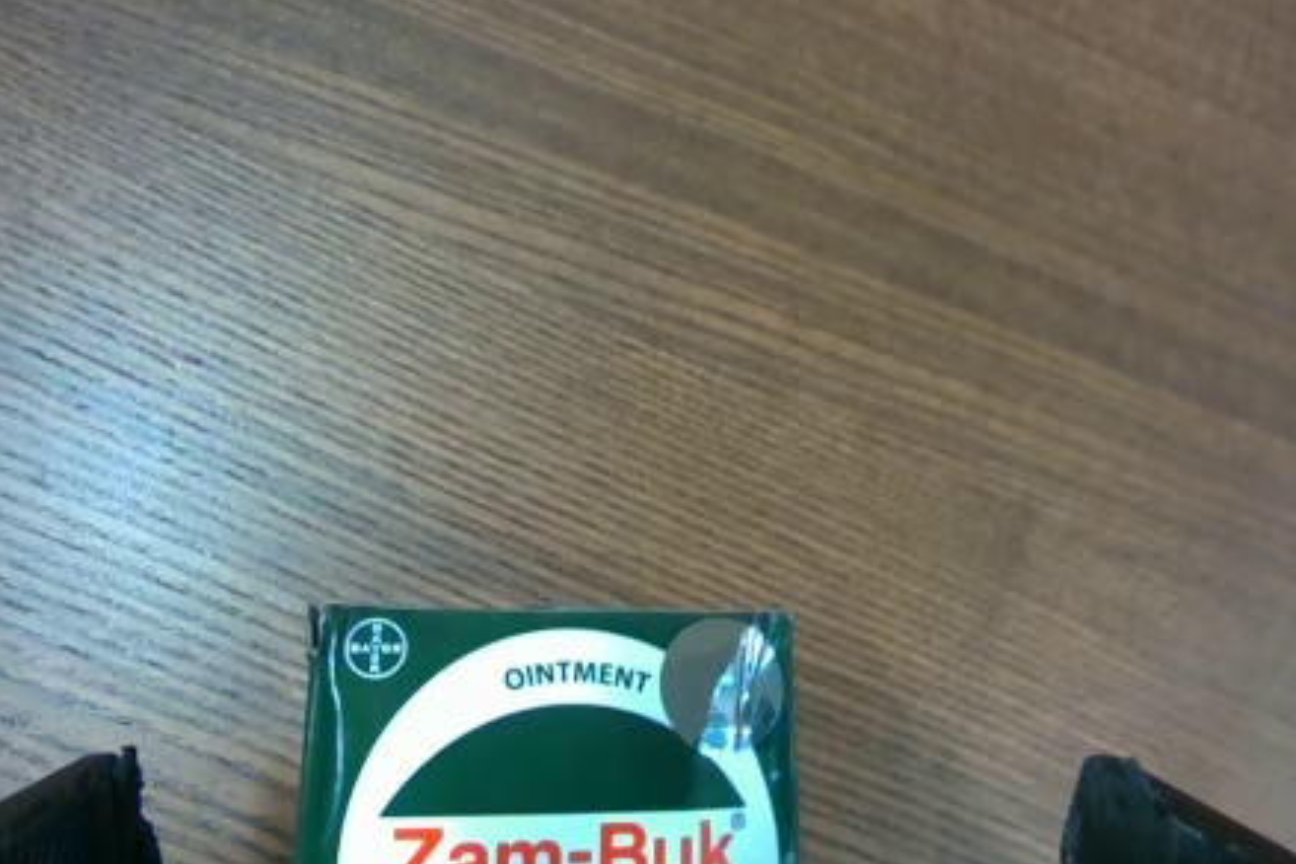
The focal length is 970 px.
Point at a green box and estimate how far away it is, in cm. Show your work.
Location: (545, 841)
Opposite edges: (303, 800), (794, 800)
Apparent size = 794 - 303 = 491 px
Actual size ≈ 6.1 cm
Distance = focal length · actual size / apparent size = 970 · 6.1 / 491 = 12.1 cm
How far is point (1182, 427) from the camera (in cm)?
18.0
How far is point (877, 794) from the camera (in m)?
0.153
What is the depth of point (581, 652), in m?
0.122
